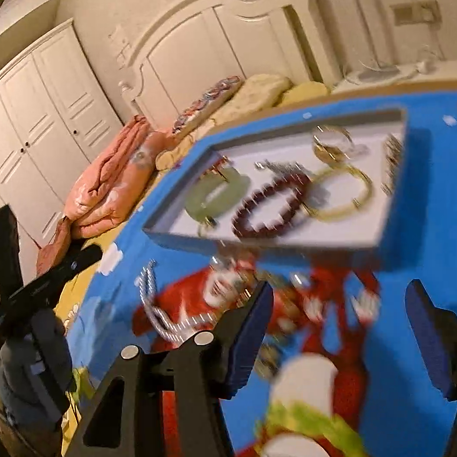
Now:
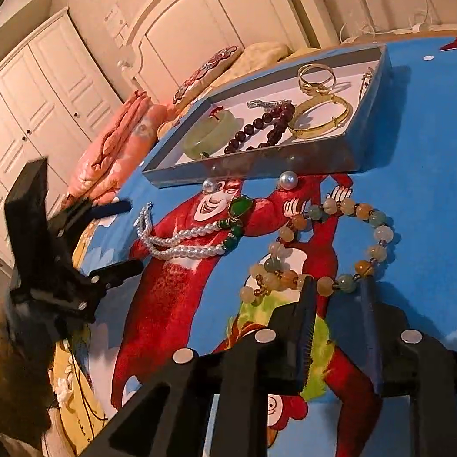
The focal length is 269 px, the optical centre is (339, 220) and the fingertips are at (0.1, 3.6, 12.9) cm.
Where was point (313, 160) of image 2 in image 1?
[335, 254]
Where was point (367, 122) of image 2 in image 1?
[394, 215]
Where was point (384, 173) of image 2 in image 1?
[413, 275]
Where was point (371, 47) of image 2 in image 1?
[388, 106]
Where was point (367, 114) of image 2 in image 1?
[395, 205]
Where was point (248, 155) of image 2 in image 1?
[263, 244]
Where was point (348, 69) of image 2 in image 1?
[364, 130]
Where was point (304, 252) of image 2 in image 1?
[332, 362]
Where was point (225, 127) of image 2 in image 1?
[231, 188]
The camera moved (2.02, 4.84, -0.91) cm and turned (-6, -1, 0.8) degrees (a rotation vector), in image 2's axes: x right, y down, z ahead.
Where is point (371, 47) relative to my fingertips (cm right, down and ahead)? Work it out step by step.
Match in image 1: (388, 106)
Lens distortion: noticeable, but triangulation still works here
Without the rotation = (388, 106) rotated by (6, 1, -0.8) degrees = (394, 70)
Shift in x = 394 - 371 = 23 px
Pixels from centre = 394 - 339 = 55 px
Depth = (focal length * move right - pixels from centre * move ahead) / shift = (269 * 2.02 - 55 * (-0.91)) / 23 = (543.38 - (-50.05)) / 23 = 593.43 / 23 = 25.8 cm
Right of the camera ≈ 3.6 cm
Down from the camera ≈ -19.7 cm
Offset = (right, down, depth) - fingertips = (3.6, -19.7, 25.8) - (0.1, 3.6, 12.9) = (3.5, -23.3, 12.9) cm
Between the fingers? no
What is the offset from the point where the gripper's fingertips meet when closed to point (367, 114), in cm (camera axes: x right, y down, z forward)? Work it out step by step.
Match in image 1: (395, 205)
Lens distortion: too large to triangulate
Depth ≈ 18.2 cm
Right of the camera ≈ 2.0 cm
Down from the camera ≈ -7.6 cm
Offset = (right, down, depth) - fingertips = (2.0, -7.6, 18.2) - (0.1, 3.6, 12.9) = (1.9, -11.2, 5.3) cm
Between the fingers? no
